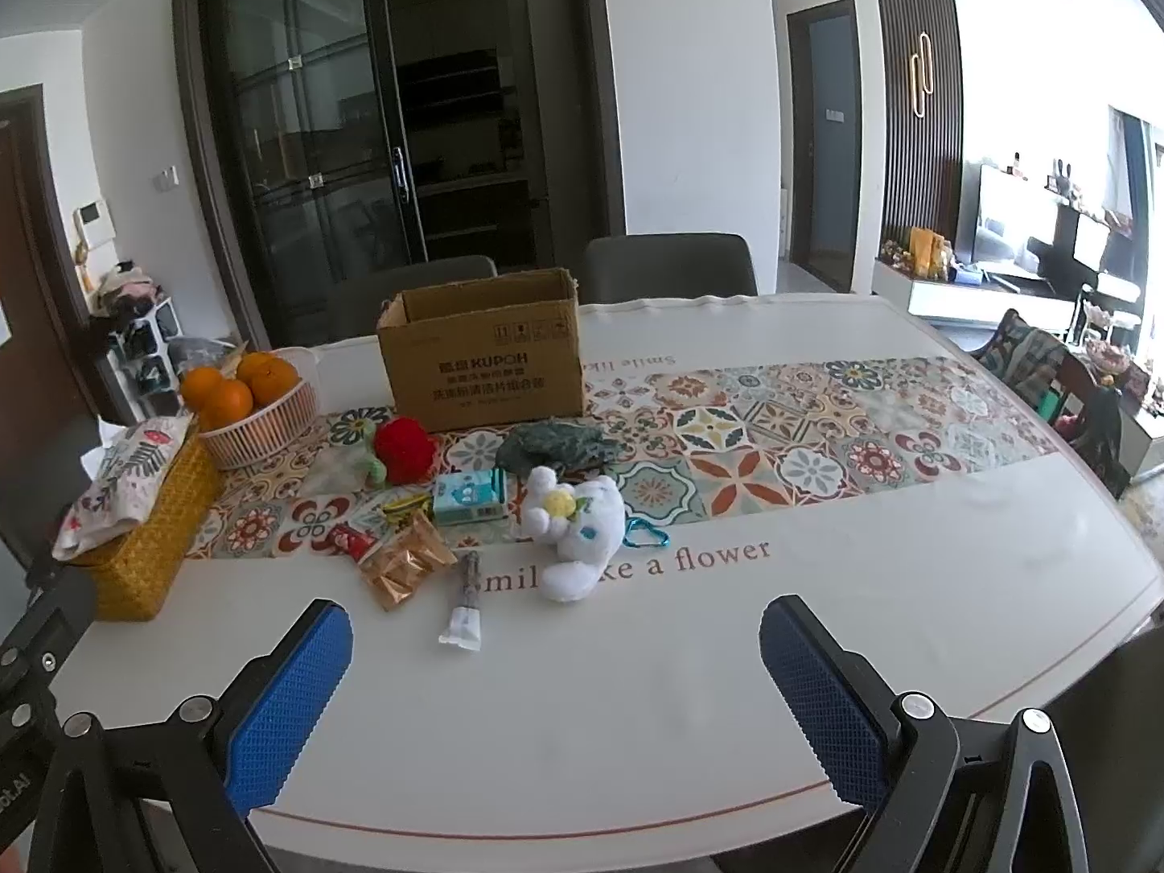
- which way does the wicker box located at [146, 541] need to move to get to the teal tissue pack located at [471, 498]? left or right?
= right
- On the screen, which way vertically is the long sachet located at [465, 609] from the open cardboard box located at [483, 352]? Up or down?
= down
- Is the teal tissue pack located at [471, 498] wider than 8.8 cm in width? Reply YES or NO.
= NO
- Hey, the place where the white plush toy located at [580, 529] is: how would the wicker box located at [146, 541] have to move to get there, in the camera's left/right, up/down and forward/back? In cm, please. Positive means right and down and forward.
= [47.9, -3.5, -0.5]
